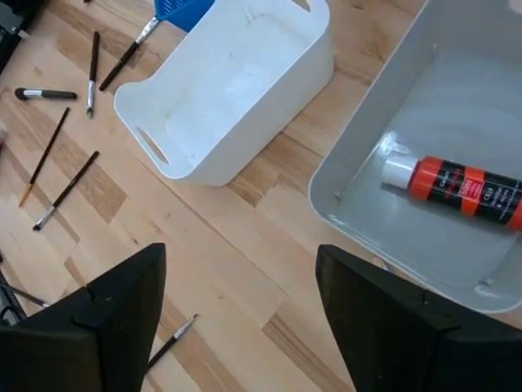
1. Which side of the white cap at (x=400, y=163) are the gripper jaws on in the image, right or left?
left
2. Is the red bottle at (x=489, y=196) within 13 cm of the gripper's fingertips in a straight line?
no
